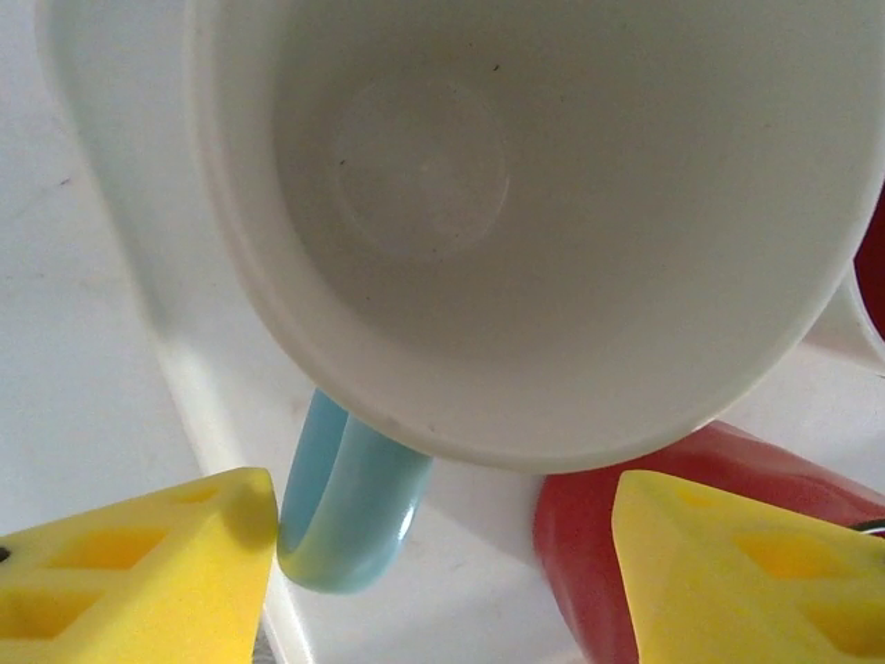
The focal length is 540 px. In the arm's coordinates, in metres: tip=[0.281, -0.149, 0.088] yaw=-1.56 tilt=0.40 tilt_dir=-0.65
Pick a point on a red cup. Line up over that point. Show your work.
Red cup: pixel (587, 554)
Where the gripper would land: (386, 378)
Error right in the image: about 0.051 m
Error up in the image: about -0.043 m
Image right, in the arm's axes = (cos(yaw), sin(yaw)) = (cos(-1.56), sin(-1.56)) = (0.011, -1.000)
Image up, in the arm's axes = (-sin(yaw), cos(yaw)) = (1.000, 0.011)
Move = error right * image right + error up * image up = 0.051 * (0.011, -1.000) + (-0.043) * (1.000, 0.011) = (-0.042, -0.051) m
New position = tip + move = (0.281, -0.149) + (-0.042, -0.051) = (0.239, -0.200) m
Distance to move = sqrt((-0.042)^2 + (-0.051)^2) = 0.066 m
Lined up before moving (within 0.02 m)? 0.066 >= 0.02, so no
